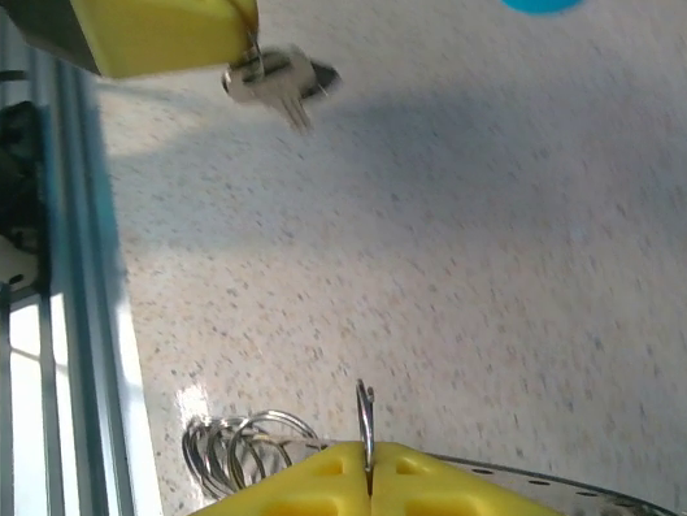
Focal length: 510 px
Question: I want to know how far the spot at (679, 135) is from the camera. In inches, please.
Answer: about 12.9 inches

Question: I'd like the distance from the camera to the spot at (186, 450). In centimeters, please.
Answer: about 28.4 centimeters

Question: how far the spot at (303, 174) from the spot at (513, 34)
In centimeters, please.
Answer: about 20.4 centimeters

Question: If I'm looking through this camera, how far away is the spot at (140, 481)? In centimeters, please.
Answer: about 28.4 centimeters

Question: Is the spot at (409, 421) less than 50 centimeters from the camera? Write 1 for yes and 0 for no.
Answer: 1

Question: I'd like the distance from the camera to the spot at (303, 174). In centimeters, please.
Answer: about 37.1 centimeters

